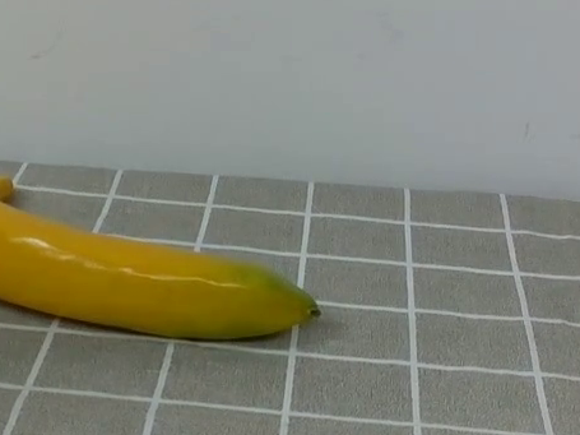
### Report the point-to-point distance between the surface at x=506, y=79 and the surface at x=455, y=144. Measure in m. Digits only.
0.040

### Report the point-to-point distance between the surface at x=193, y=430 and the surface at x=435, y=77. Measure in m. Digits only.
0.237

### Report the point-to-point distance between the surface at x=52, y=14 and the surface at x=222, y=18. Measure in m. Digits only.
0.080

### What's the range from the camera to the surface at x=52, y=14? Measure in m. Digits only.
0.555

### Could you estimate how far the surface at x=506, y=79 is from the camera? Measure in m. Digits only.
0.559

